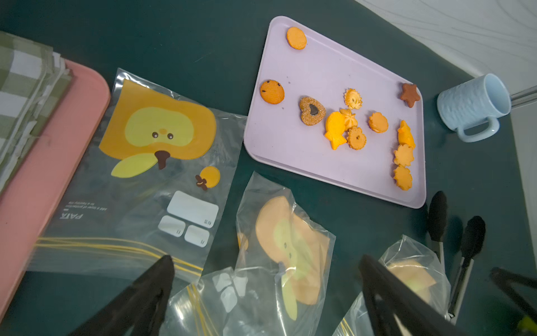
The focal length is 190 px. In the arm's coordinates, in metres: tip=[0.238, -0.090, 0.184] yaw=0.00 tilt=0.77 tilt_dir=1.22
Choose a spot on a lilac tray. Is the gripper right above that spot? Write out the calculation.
Lilac tray: pixel (317, 71)
Going straight down, the gripper lands at: (225, 233)
Gap right in the image ≈ 0.160 m
Gap up in the image ≈ 0.270 m
Image right, in the arm's axes = (cos(yaw), sin(yaw)) = (cos(0.00), sin(0.00)) = (1.000, 0.000)
Image up, in the arm's axes = (-sin(yaw), cos(yaw)) = (0.000, 1.000)
Move = gap right * image right + gap up * image up = 0.160 * (1.000, 0.000) + 0.270 * (0.000, 1.000) = (0.160, 0.270) m
Goal = tip + move = (0.238, -0.090) + (0.160, 0.270) = (0.398, 0.180) m
Length of the move = sqrt(0.160^2 + 0.270^2) = 0.314 m
Lined up (within 0.02 m)? 0.314 >= 0.02, so no
